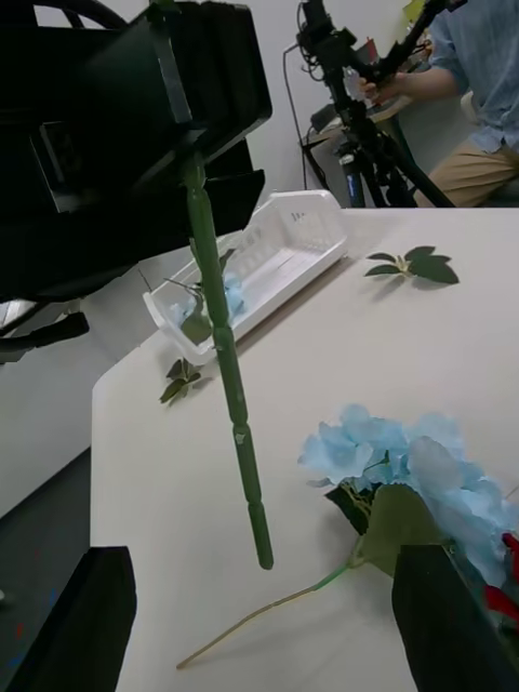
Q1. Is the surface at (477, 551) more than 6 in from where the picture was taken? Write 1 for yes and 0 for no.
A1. 1

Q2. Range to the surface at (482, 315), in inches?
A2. 17.8 in, roughly.

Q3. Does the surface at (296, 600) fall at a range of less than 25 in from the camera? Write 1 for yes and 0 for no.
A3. 1

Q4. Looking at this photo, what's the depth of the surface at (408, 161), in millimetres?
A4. Close to 1153 mm.

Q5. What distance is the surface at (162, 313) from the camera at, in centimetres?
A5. It's about 80.3 cm away.

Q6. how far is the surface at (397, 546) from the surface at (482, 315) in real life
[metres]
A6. Estimated: 0.292 m.

